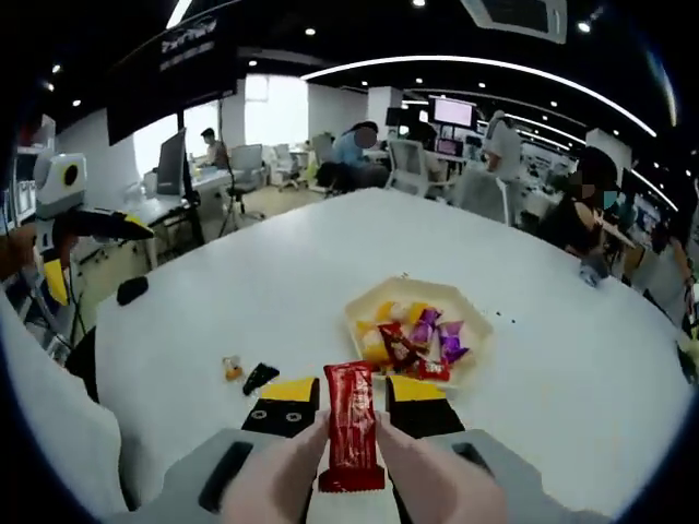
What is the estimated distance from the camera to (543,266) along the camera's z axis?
49.6 cm

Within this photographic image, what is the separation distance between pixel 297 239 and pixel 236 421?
1.486 feet

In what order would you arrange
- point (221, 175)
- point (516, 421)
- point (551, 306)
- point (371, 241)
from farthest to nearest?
point (221, 175) → point (371, 241) → point (551, 306) → point (516, 421)

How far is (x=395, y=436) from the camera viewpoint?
6.1 cm

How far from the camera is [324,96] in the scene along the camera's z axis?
185.71 inches

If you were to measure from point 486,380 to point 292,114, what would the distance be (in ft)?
19.172

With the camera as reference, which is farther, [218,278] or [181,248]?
[181,248]

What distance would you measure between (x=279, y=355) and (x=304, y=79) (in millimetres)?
6135

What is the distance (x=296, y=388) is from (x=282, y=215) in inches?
28.09

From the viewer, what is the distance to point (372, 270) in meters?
0.460

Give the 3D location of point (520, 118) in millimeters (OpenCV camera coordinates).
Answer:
(4326, -3933, 3816)

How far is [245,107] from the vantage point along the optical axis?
3525mm

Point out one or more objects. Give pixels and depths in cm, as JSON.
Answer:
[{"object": "red snack packet", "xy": [352, 431], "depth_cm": 9.3}, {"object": "shallow pale dish", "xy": [476, 328], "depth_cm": 30.2}]

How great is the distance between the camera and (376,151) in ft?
12.417

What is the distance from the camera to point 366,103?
18.577 feet

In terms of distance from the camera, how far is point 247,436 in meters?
0.051

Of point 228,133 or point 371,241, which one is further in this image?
point 228,133

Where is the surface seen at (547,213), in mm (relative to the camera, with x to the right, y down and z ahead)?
(864, -252, 736)
